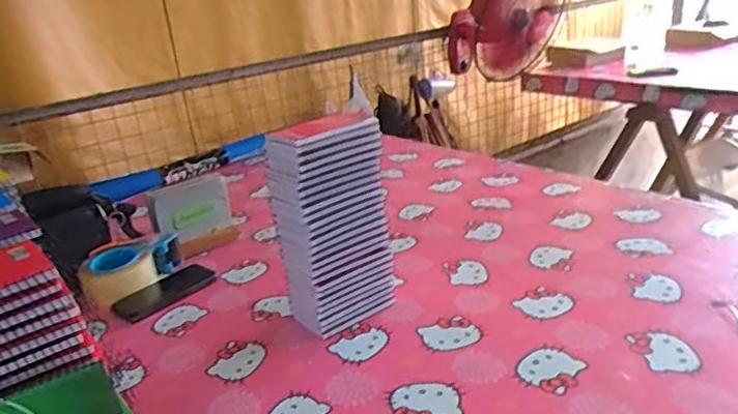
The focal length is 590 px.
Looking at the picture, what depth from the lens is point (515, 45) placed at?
6.737 ft

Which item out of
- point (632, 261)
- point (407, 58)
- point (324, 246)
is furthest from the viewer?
point (407, 58)

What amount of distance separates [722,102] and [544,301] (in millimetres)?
1486

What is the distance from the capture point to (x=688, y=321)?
78.3 cm

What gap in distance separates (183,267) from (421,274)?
436 mm

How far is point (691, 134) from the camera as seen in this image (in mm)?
2373

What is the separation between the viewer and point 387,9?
2.344m

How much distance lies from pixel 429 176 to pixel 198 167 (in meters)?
0.620

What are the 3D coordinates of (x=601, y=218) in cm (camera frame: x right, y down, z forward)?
(43.2, 2.2, 110.0)

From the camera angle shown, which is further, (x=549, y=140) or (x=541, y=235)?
(x=549, y=140)

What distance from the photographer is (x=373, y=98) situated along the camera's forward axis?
2.042 meters

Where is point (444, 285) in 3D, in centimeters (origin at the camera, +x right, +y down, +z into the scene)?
(11.8, 12.3, 93.4)

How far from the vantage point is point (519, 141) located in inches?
105.19

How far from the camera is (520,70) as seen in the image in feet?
7.314

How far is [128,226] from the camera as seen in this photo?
1125 millimetres

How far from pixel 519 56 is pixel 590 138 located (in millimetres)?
801

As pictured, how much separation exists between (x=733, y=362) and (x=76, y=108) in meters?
1.468

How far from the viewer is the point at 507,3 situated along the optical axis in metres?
1.916

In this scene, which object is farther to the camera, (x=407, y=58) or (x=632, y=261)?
(x=407, y=58)

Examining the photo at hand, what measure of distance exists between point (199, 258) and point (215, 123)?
0.766 metres

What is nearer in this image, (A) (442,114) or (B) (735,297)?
(B) (735,297)

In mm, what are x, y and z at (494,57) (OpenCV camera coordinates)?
(452, -538, 2129)

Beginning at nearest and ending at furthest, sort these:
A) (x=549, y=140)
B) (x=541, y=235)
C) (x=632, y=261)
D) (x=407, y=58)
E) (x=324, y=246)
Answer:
(x=324, y=246)
(x=632, y=261)
(x=541, y=235)
(x=407, y=58)
(x=549, y=140)
